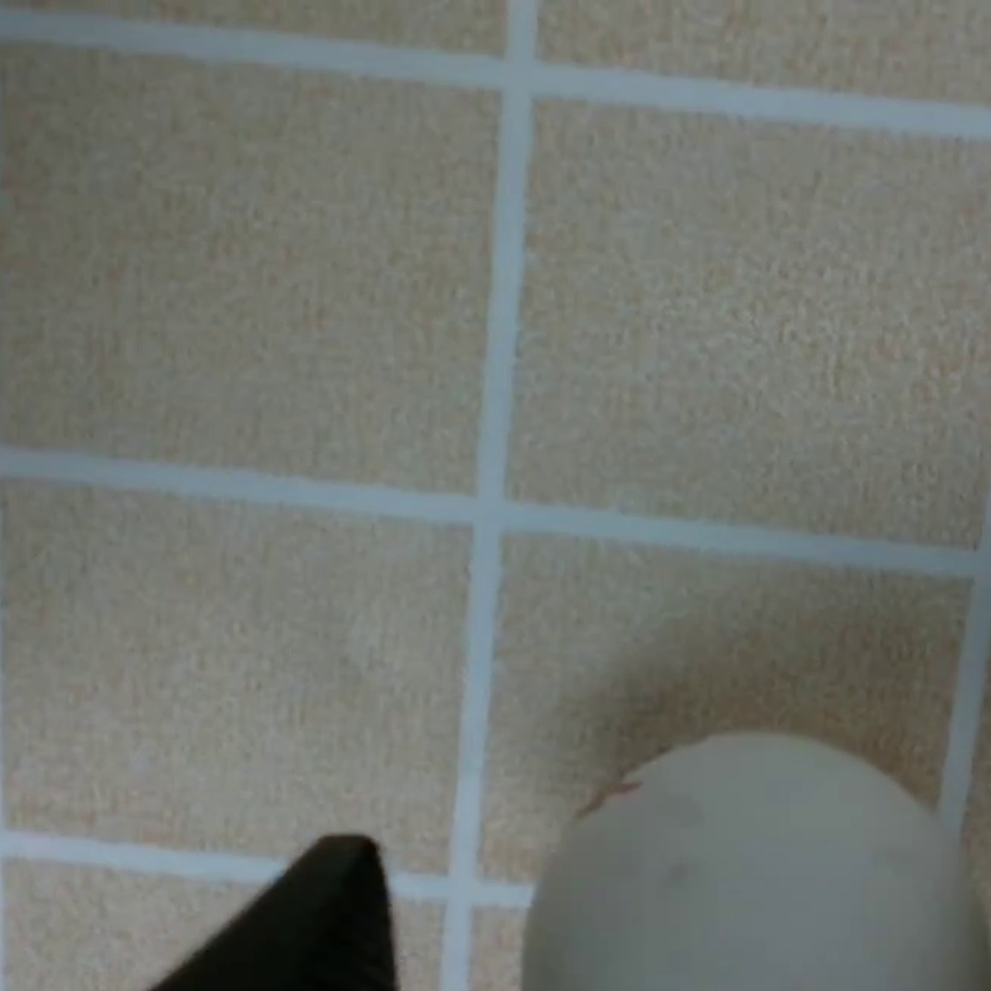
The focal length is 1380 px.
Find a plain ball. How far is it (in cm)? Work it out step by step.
Location: (761, 961)
Edges: (530, 914), (984, 914)
Size in the image = 984 - 530 = 454 px
True size: about 3.8 cm
Distance = focal length * true size / size in the image = 1380 * 3.8 / 454 = 11.6 cm
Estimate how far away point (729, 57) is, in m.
0.122
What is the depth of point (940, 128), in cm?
12.3
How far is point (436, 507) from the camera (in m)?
0.131
